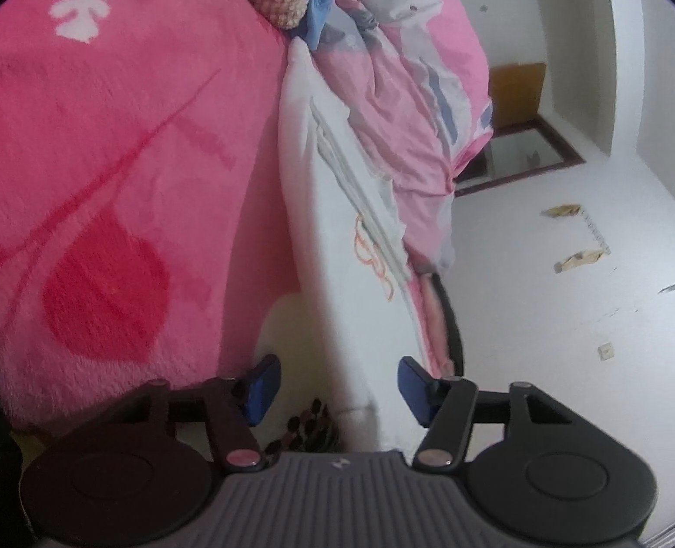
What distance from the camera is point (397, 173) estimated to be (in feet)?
2.314

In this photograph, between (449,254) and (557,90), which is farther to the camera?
(557,90)

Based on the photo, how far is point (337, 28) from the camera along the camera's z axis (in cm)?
51.3

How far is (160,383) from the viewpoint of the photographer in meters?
0.093

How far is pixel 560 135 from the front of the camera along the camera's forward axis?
87.37 inches

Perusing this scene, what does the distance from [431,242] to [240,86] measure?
74.3 cm

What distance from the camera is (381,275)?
44.1 centimetres

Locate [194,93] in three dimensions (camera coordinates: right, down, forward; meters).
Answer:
(-0.078, -0.100, 0.145)

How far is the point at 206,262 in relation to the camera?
0.132m

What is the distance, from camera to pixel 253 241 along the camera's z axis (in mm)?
172

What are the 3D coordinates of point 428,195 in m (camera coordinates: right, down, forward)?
(0.232, -0.200, 0.790)

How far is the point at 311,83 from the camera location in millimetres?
347

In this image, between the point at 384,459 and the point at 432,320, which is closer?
the point at 384,459

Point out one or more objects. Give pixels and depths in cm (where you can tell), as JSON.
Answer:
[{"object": "white garment", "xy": [337, 251]}, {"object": "pink fleece blanket", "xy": [119, 186], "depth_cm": 9.3}]

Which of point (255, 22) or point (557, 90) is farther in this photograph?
point (557, 90)

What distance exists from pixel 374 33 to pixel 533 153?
2572 millimetres

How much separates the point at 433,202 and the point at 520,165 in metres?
2.307

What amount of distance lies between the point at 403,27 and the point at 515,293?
161.7cm
